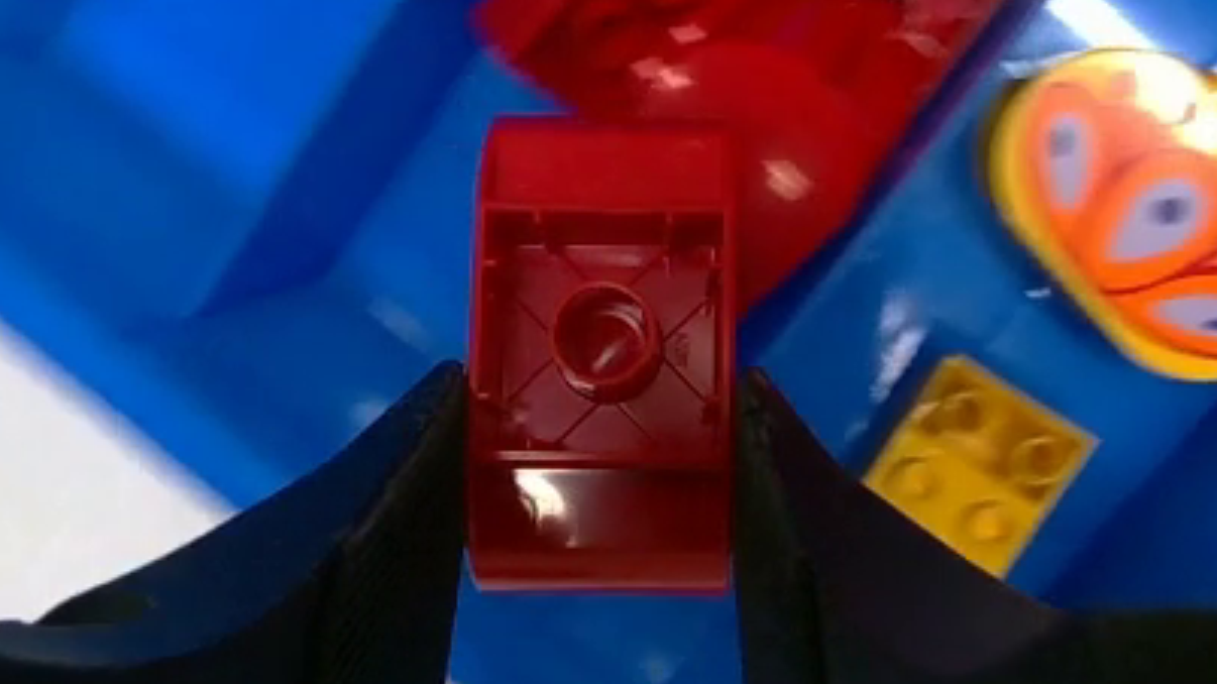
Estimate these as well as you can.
Question: Going by the photo, to move the red lego at pixel column 597, row 431 to where the yellow brick at pixel column 982, row 443 is, would you go right or left?
[1] right
[2] left
Answer: 1

Question: Is the red lego at pixel column 597, row 431 too wide for gripper fingers that max out at 14 mm?
[1] Yes
[2] No
Answer: 1

Question: Does moving the red lego at pixel column 597, row 431 to where the yellow brick at pixel column 982, row 443 is mean moving it farther from the camera or closer to the camera?
[1] closer
[2] farther
Answer: 2

